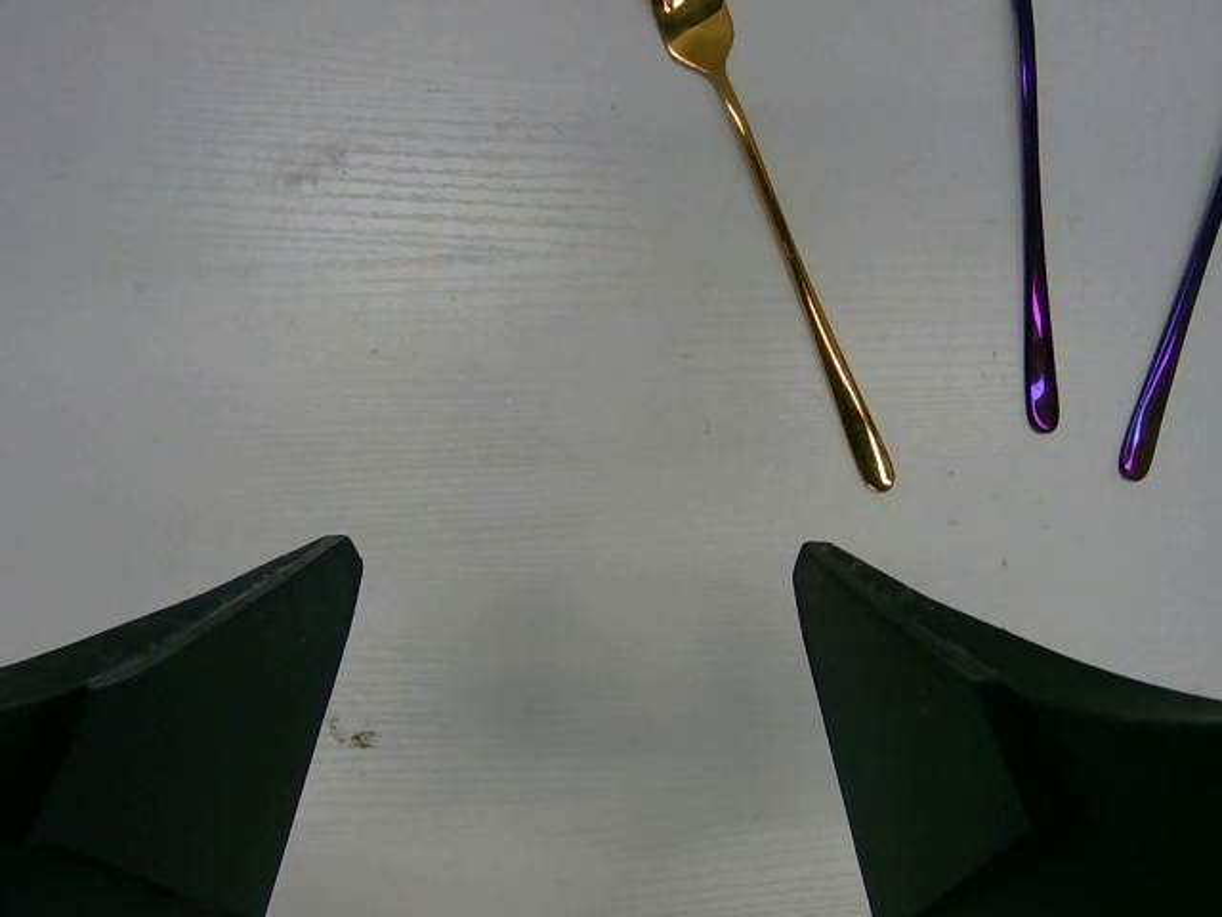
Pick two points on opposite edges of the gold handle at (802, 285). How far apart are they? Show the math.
True span ≈ 15.0 cm
Opposite edges: (718, 72), (884, 489)
Span in pixels = √((884 − 718)² + (489 − 72)²) = 449 px
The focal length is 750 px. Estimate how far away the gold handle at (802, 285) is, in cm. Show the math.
Depth = focal length × true span ÷ span in pixels = 750 × 15.0 ÷ 449 = 25.1 cm
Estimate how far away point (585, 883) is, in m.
0.261
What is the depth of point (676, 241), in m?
0.246
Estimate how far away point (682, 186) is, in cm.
24.5
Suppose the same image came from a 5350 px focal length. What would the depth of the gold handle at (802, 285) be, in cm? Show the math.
Depth = focal length × true span ÷ span in pixels = 5350 × 15.0 ÷ 449 = 178.7 cm
